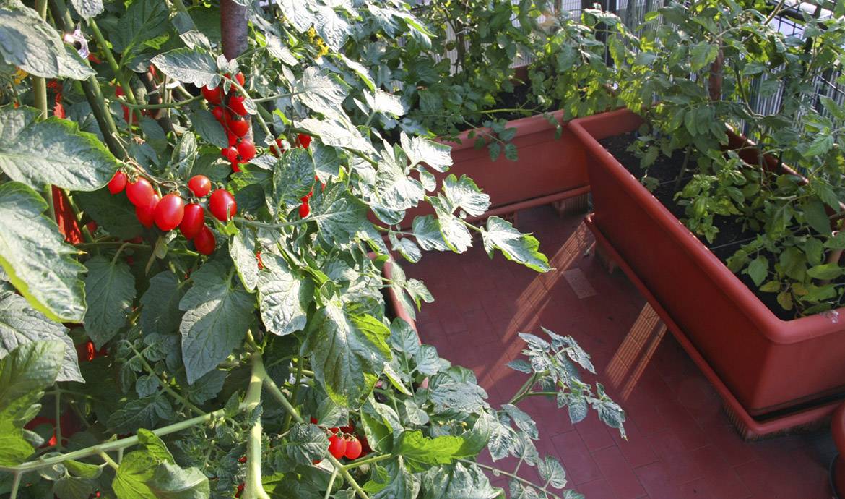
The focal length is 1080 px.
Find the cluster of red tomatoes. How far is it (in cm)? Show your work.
Position in the image: (178, 207)
Endpoints: (108, 189), (228, 219)
Span in the image = sqrt((228 - 108)^2 + (219 - 189)^2) = 124 px
Real span: about 13.8 cm
Distance = focal length * real span / span in the image = 1080 * 13.8 / 124 = 120.2 cm
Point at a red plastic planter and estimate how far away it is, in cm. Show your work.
Position in the image: (526, 173)
Endpoints: (407, 212), (585, 156)
Span in the image = sqrt((585 - 407)^2 + (212 - 156)^2) = 187 px
Real span: about 44.3 cm
Distance = focal length * real span / span in the image = 1080 * 44.3 / 187 = 255.9 cm
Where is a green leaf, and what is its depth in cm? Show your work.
Position in the image: (213, 318)
Endpoints: (193, 382), (227, 259)
Span in the image = sqrt((227 - 193)^2 + (382 - 259)^2) = 128 px
Real span: about 14.5 cm
Distance = focal length * real span / span in the image = 1080 * 14.5 / 128 = 122.3 cm
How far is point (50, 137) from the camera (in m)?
1.082
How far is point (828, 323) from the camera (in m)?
1.864
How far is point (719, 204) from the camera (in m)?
2.105
